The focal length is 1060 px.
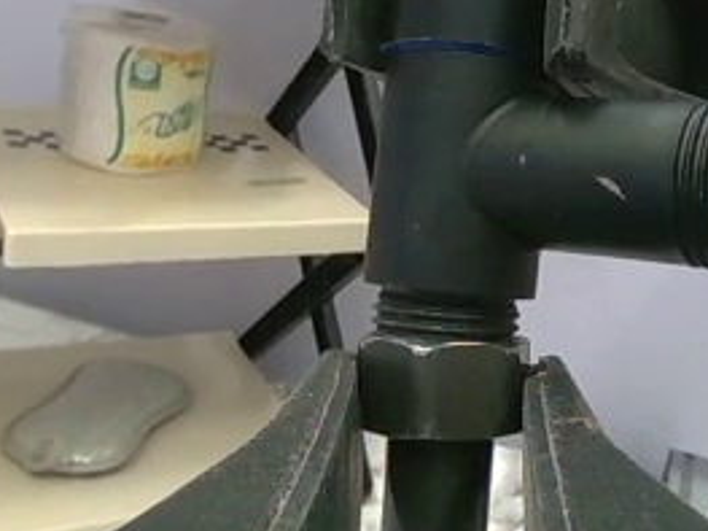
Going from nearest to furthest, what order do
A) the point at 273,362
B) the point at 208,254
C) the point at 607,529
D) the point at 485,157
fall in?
1. the point at 607,529
2. the point at 485,157
3. the point at 208,254
4. the point at 273,362

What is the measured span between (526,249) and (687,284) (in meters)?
0.760

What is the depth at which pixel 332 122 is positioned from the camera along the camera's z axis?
0.915 m

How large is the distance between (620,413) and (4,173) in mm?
537

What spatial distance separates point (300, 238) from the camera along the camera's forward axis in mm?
678

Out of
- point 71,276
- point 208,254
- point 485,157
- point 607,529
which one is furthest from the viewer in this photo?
point 71,276

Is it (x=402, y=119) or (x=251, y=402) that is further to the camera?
(x=251, y=402)

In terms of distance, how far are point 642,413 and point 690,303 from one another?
0.113 m

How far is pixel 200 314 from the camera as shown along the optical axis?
981mm

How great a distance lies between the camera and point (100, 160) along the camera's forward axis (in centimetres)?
72.6

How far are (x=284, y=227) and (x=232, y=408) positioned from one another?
23.0 centimetres

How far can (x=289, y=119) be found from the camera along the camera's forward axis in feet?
2.807

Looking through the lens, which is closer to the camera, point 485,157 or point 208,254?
point 485,157

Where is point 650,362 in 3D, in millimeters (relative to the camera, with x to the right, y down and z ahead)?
(255, 84, 887)

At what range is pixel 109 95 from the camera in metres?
0.709

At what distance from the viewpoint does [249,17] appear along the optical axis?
887mm

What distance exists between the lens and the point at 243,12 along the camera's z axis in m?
0.888

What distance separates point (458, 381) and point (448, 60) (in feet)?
0.134

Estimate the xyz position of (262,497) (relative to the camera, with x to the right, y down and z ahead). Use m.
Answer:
(-0.008, 0.021, 0.096)

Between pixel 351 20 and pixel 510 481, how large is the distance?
739 mm

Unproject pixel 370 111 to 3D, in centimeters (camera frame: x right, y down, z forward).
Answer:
(1.3, -10.8, 74.8)

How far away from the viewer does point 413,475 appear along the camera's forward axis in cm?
14.1

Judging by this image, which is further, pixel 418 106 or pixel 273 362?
pixel 273 362
